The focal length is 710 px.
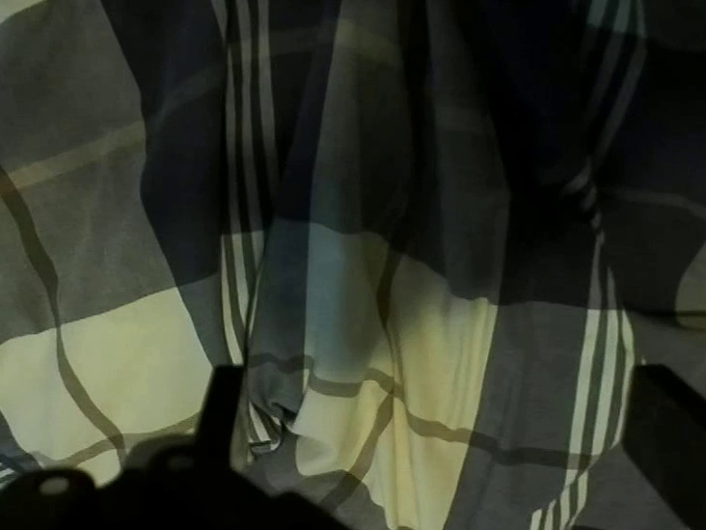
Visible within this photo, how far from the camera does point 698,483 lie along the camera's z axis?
13.3 centimetres

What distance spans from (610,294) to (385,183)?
0.396 ft

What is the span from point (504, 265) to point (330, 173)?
0.292 ft

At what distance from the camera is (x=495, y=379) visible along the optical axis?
0.341m

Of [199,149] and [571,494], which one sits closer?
[199,149]

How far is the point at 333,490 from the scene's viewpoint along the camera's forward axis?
1.311 ft

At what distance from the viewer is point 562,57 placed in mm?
295

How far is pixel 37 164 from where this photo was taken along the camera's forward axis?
32.7 centimetres

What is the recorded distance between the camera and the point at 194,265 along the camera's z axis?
0.326 m

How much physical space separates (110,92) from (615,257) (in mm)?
250

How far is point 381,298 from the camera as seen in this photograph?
331mm

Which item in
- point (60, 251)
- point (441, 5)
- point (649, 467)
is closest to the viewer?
point (649, 467)

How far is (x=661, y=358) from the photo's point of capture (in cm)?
37.5

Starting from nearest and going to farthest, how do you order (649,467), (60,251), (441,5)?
(649,467) < (441,5) < (60,251)

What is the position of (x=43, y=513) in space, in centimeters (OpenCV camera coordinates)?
(-4.4, 3.5, 9.7)

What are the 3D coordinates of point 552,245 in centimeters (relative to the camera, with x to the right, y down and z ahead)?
(8.9, -0.8, 32.7)

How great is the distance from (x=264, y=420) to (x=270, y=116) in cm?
16.7

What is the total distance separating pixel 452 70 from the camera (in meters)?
0.295

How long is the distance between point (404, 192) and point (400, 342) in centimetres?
7.2

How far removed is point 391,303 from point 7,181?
0.190 meters

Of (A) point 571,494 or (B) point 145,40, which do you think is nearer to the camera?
(B) point 145,40

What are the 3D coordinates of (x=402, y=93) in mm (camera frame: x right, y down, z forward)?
(21, -72, 306)
